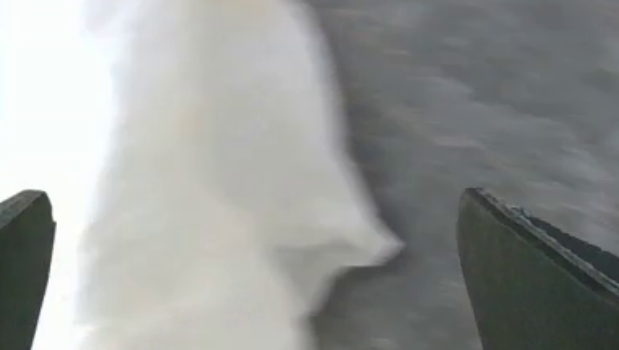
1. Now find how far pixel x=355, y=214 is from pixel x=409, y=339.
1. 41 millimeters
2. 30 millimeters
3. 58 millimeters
3
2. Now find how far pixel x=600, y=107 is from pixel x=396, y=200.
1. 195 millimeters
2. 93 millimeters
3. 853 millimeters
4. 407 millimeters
2
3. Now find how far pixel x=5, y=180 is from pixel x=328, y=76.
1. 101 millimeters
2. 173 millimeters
2
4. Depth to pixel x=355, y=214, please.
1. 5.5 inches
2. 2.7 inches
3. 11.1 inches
3
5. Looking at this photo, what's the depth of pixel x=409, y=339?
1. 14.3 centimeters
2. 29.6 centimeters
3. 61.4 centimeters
2
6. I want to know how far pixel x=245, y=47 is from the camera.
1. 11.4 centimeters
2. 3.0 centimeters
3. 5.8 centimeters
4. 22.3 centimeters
4
